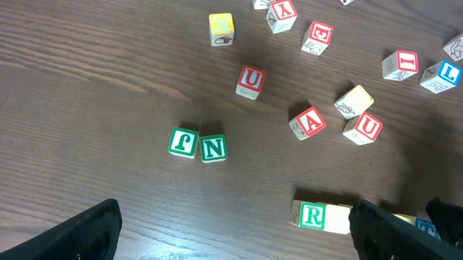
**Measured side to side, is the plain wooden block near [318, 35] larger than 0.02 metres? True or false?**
True.

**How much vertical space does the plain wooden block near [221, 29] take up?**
Roughly 0.032 metres.

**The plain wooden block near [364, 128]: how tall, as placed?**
Roughly 0.031 metres.

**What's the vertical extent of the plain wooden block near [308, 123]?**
Roughly 0.031 metres.

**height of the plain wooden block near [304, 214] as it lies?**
Roughly 0.030 metres.

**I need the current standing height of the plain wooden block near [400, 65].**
Roughly 0.032 metres.

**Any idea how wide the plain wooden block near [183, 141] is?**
Roughly 0.031 metres.

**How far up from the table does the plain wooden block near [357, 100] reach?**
Roughly 0.031 metres.

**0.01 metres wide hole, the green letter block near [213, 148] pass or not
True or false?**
False.

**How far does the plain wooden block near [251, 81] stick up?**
Roughly 0.031 metres.

